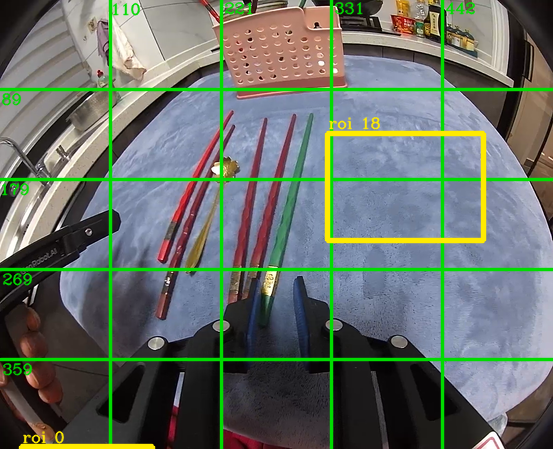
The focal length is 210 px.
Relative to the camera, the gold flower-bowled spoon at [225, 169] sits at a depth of 19 centimeters.
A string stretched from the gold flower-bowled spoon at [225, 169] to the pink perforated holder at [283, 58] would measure 21 centimeters.
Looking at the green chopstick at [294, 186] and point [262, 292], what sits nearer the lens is point [262, 292].
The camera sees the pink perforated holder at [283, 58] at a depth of 24 centimeters.
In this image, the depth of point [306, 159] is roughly 19 centimeters.
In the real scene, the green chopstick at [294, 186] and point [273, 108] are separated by 17 centimeters, point to point.
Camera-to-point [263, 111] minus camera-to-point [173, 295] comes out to 12 centimeters.
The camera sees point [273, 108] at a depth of 27 centimeters.
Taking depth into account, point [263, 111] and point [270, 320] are 27 centimeters apart.
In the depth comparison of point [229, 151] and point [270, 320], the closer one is point [270, 320].
